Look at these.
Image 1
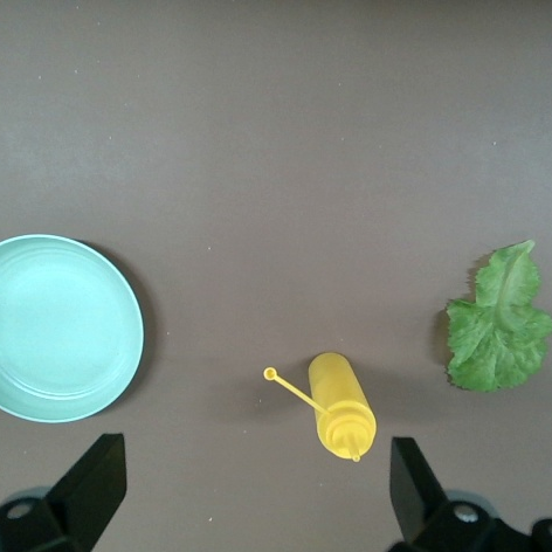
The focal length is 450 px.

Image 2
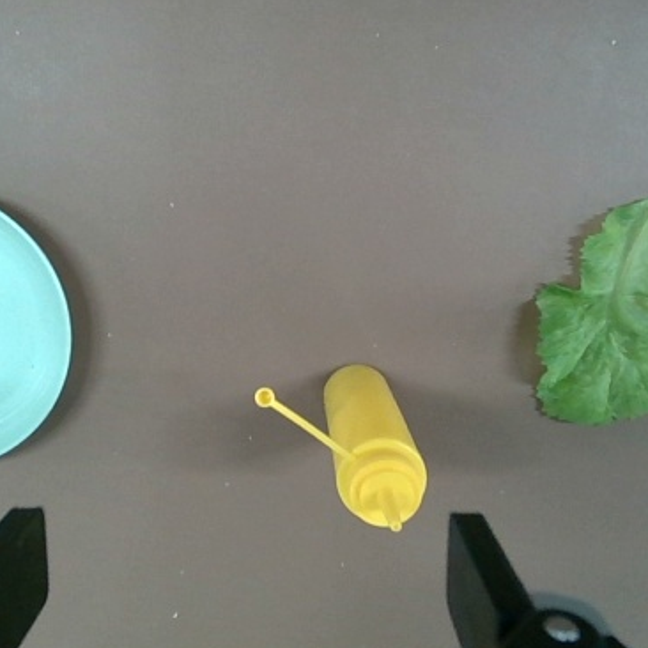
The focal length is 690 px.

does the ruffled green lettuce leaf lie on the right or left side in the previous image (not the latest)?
right
